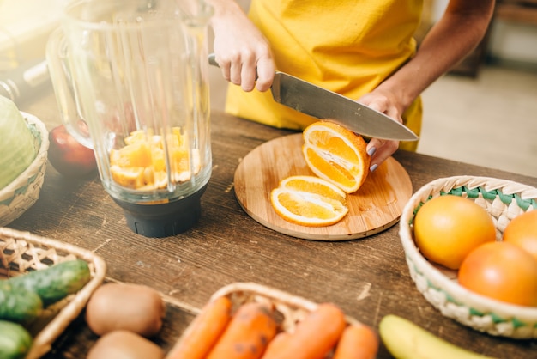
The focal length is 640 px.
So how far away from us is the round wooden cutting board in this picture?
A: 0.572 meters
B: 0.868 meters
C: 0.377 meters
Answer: B
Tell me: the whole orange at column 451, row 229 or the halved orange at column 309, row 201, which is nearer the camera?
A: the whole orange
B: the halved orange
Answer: A
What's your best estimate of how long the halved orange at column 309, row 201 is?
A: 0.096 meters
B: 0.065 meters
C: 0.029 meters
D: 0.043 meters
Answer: A
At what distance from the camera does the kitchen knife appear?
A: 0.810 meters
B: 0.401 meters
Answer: A
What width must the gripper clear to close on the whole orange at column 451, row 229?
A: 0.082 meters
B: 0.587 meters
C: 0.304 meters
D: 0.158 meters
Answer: A
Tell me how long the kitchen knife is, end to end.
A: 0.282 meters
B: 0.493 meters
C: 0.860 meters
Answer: A
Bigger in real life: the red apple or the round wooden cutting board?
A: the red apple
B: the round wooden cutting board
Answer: B
